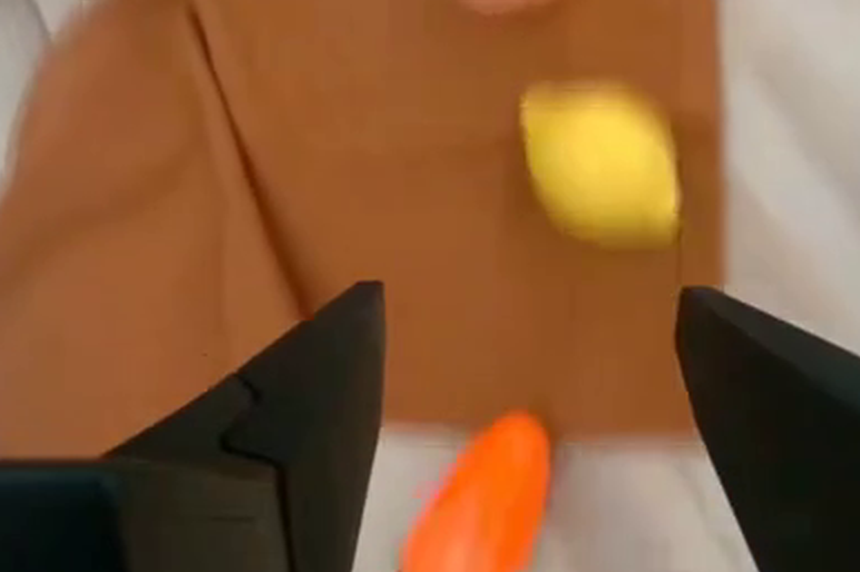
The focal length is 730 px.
(1) How about the lemon at <598, 130>, does it exceed 10 centimetres across? (yes/no)
Solution: No
(2) depth check: the lemon at <598, 130> vs the orange-brown cloth at <266, 156>, which is farther
Tell me briefly.
Solution: the orange-brown cloth
